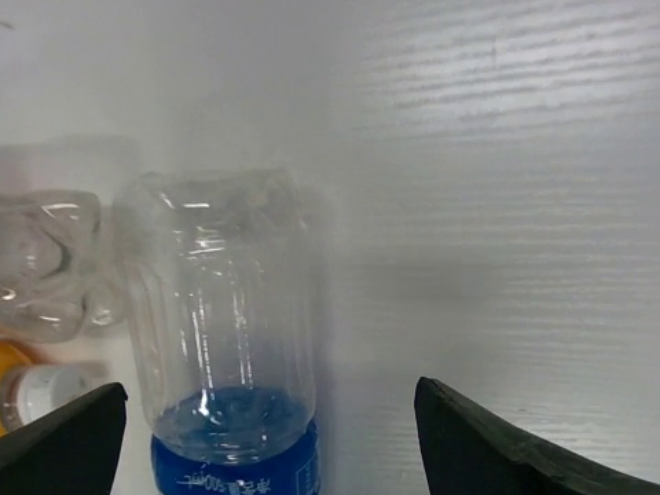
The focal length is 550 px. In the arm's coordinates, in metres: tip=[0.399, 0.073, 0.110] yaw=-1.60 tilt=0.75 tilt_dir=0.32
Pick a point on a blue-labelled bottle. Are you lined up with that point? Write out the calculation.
Blue-labelled bottle: pixel (213, 242)
Going straight down, the gripper lands at: (335, 334)
Offset right in the image: about -0.051 m
Offset up in the image: about 0.038 m
Image right, in the arm's axes = (cos(yaw), sin(yaw)) = (cos(-1.60), sin(-1.60)) = (-0.029, -1.000)
Image up, in the arm's axes = (-sin(yaw), cos(yaw)) = (1.000, -0.029)
Move = offset right * image right + offset up * image up = -0.051 * (-0.029, -1.000) + 0.038 * (1.000, -0.029) = (0.039, 0.050) m
New position = tip + move = (0.399, 0.073) + (0.039, 0.050) = (0.438, 0.123) m
Distance to move = sqrt(0.039^2 + 0.050^2) = 0.063 m
Lined up (within 0.02 m)? 0.063 >= 0.02, so no
